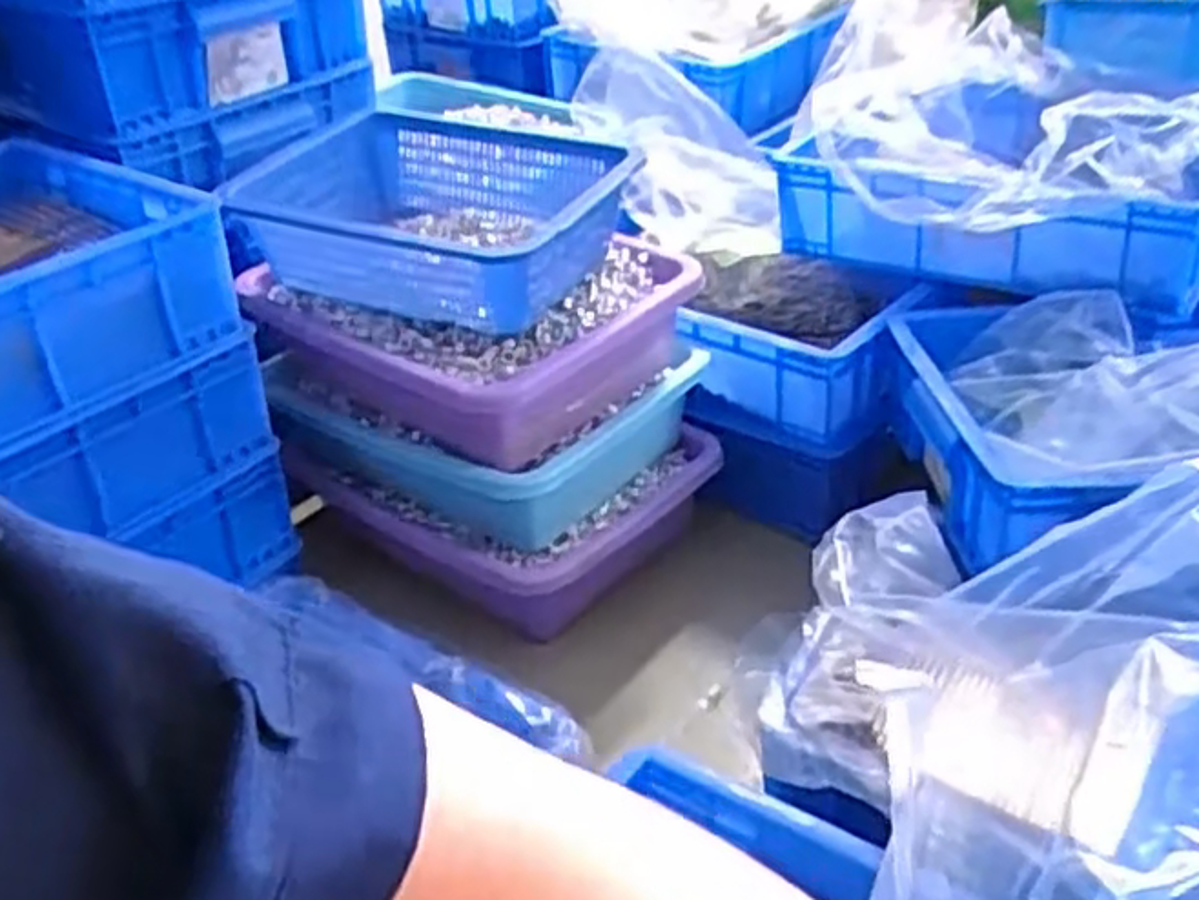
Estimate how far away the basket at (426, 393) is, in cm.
107.7
